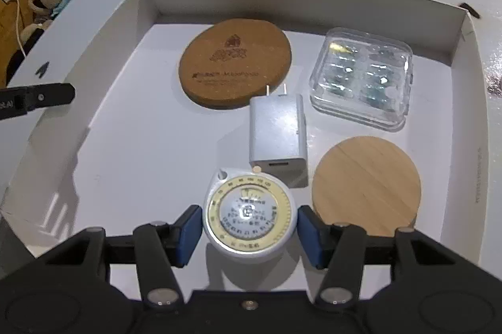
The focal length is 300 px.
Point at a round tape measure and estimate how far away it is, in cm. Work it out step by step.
Position in the image: (249, 218)
Edges: (205, 211), (296, 220)
Apparent span = √((296 - 205)² + (220 - 211)²) = 91 px
Actual span ≈ 4.1 cm
Depth = focal length · actual span / apparent span = 300 · 4.1 / 91 = 13.5 cm
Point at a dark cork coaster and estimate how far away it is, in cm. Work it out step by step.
Position in the image: (236, 63)
Edges: (184, 92), (284, 33)
Apparent span = √((284 - 184)² + (92 - 33)²) = 116 px
Actual span ≈ 9.8 cm
Depth = focal length · actual span / apparent span = 300 · 9.8 / 116 = 25.3 cm
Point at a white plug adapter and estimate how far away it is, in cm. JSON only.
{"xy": [278, 133], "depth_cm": 18.2}
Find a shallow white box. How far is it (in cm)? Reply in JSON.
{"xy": [149, 1], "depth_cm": 28.8}
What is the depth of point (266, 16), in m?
0.26
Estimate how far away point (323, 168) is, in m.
0.17
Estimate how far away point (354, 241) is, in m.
0.08
